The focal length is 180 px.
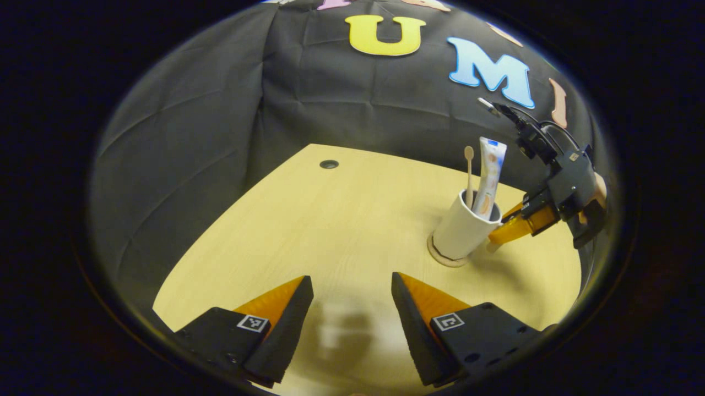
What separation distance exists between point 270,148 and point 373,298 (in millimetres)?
1078

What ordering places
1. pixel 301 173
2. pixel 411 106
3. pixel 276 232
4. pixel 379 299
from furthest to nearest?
pixel 411 106 > pixel 301 173 > pixel 276 232 > pixel 379 299

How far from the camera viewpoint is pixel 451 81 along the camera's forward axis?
47.7cm

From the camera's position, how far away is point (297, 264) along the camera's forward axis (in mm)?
267

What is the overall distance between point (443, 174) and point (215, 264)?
0.730 m

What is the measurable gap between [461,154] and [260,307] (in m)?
0.857

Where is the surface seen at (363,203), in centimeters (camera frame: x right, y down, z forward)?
(2.7, 1.1, 41.4)

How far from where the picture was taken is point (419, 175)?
0.556 metres

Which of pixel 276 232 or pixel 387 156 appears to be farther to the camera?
pixel 387 156

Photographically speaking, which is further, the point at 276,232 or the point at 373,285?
the point at 276,232

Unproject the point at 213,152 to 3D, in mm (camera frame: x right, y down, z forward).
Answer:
(-711, -274, 648)

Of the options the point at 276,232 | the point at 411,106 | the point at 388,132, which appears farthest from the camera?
the point at 388,132

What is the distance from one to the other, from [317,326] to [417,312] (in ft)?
0.602

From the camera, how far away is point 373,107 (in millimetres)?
677

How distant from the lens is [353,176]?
0.517 m

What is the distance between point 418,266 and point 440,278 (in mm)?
50

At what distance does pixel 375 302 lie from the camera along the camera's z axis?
0.722 feet

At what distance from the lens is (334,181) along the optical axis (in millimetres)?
487

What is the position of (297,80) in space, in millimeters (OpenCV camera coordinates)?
(-289, -713, 678)

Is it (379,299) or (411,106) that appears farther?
(411,106)

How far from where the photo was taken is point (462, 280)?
24.7 centimetres

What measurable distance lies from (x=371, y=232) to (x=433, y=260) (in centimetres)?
13.9

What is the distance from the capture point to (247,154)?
2.983ft
